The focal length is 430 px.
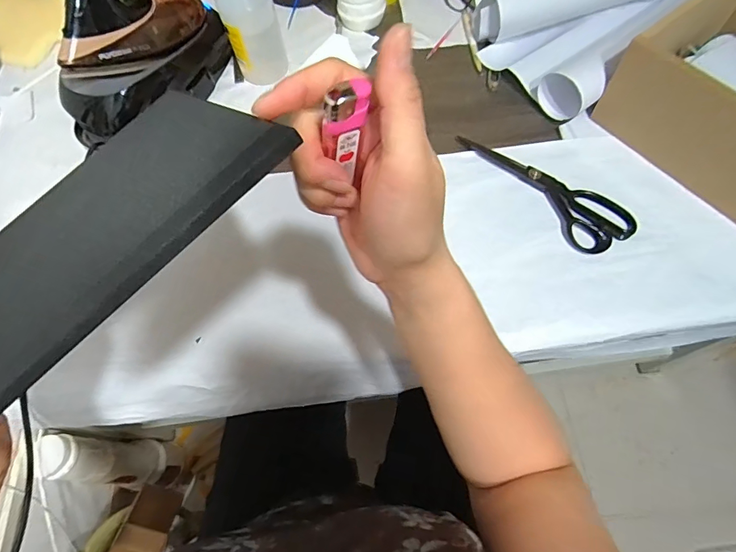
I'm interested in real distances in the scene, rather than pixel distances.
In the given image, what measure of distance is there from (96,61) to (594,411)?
1.308 metres

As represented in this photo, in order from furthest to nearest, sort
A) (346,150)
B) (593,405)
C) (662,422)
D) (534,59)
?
1. (593,405)
2. (662,422)
3. (534,59)
4. (346,150)

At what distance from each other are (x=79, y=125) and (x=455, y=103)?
1.783 feet

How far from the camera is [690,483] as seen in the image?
0.994 m

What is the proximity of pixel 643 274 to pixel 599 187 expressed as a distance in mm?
131

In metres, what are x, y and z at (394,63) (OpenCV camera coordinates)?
(0.011, -0.089, 0.179)

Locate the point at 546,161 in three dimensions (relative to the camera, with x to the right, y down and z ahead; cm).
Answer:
(24.2, -15.6, 58.0)

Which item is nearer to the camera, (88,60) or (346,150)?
(346,150)

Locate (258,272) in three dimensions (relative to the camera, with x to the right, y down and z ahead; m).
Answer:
(-0.136, -0.005, 0.533)

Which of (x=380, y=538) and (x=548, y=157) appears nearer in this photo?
(x=380, y=538)

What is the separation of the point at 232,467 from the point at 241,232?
0.305m

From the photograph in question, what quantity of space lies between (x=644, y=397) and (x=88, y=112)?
4.280 feet

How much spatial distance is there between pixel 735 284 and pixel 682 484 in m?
0.756

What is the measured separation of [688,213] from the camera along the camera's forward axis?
21.38 inches

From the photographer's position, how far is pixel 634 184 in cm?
56.5

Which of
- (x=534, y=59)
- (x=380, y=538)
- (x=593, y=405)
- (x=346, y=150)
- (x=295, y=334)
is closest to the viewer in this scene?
(x=346, y=150)

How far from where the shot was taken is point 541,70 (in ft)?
2.020

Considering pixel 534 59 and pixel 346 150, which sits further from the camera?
pixel 534 59

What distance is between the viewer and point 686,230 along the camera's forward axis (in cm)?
53.1

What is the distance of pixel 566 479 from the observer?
1.051 feet

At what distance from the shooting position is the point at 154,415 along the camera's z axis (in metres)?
0.510

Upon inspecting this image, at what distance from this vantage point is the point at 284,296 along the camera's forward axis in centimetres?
51.6

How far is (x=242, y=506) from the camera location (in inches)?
20.99
